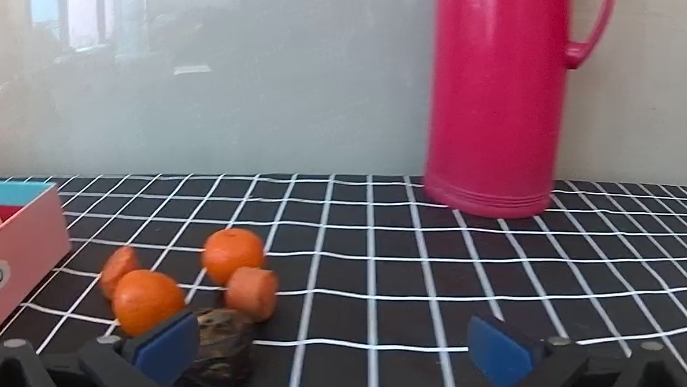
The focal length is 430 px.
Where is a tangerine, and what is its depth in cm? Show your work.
Position in the image: (229, 250)
Edge pixels: (204, 266), (259, 239)
Apparent size = √((259 − 204)² + (266 − 239)²) = 61 px
Physical size ≈ 3.9 cm
Depth = focal length × physical size / apparent size = 430 × 3.9 / 61 = 27.5 cm
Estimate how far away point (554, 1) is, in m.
0.298
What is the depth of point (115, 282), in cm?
24.6
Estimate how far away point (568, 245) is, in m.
0.323
